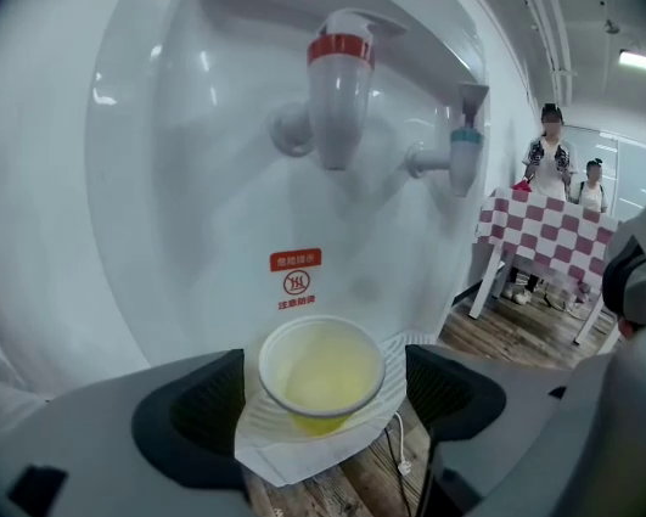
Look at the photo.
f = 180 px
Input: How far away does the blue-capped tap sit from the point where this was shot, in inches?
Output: 3.7
